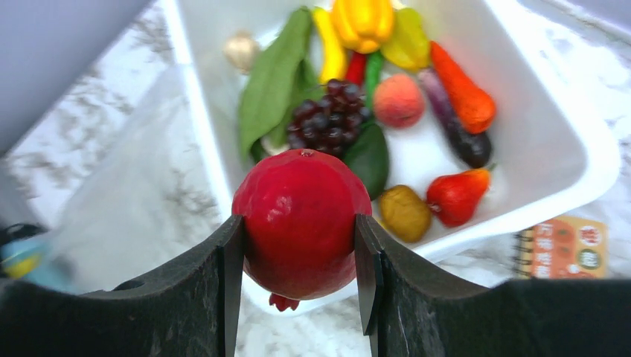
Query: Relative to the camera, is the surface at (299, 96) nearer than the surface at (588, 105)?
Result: No
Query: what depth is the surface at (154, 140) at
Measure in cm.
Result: 50.6 cm
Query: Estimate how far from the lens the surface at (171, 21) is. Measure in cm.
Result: 36.4 cm
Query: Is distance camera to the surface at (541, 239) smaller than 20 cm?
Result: No
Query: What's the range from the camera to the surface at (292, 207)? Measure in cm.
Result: 13.2 cm
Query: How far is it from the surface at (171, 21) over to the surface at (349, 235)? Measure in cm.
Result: 35.2 cm
